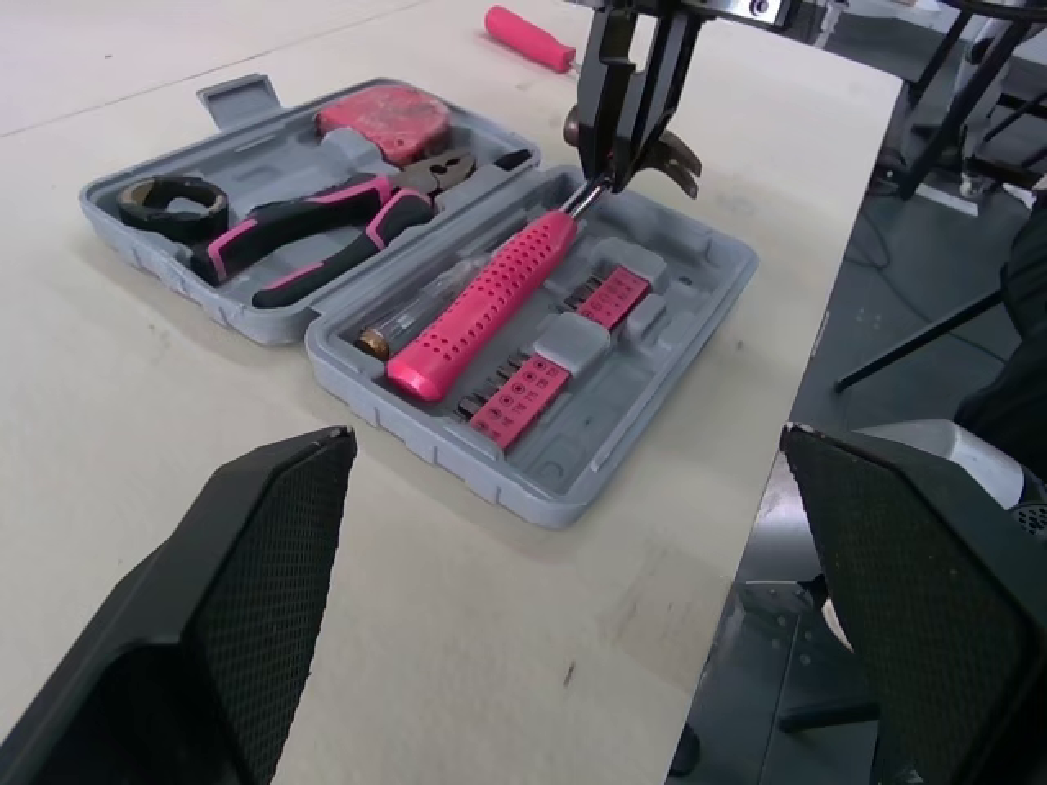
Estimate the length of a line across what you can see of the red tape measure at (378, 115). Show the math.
True size ≈ 6.2 cm
Edges: (339, 99), (443, 143)
Size in pixels = √((443 - 339)² + (143 - 99)²) = 113 px
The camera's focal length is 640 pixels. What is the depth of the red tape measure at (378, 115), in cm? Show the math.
Distance = focal length · true size / size in pixels = 640 · 6.2 / 113 = 35.1 cm
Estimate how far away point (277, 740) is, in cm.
7.4
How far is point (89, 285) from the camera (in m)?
0.248
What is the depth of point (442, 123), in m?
0.346
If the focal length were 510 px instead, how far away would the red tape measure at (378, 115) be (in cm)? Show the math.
Distance = focal length · true size / size in pixels = 510 · 6.2 / 113 = 28.0 cm
